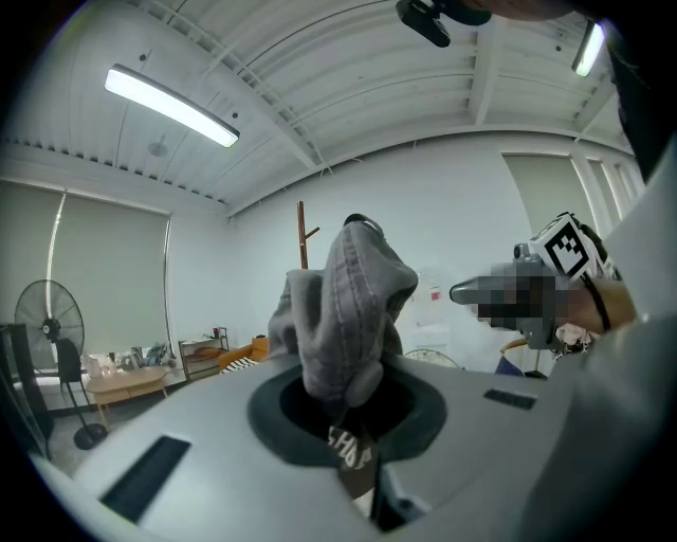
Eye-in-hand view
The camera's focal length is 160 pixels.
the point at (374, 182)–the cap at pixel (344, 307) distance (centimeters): 185
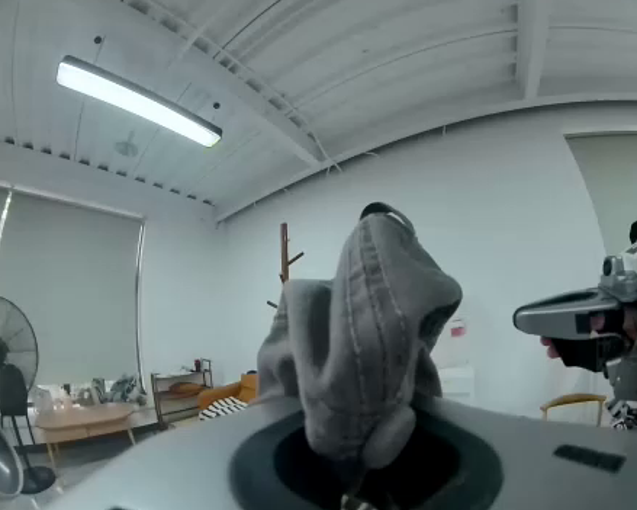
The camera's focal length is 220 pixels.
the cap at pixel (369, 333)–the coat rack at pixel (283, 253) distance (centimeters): 98
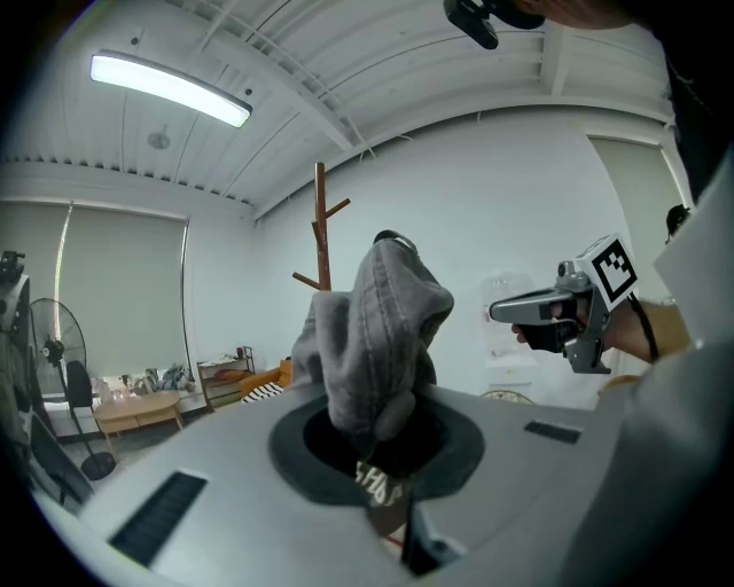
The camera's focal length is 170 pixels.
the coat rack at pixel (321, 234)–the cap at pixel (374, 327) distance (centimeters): 44
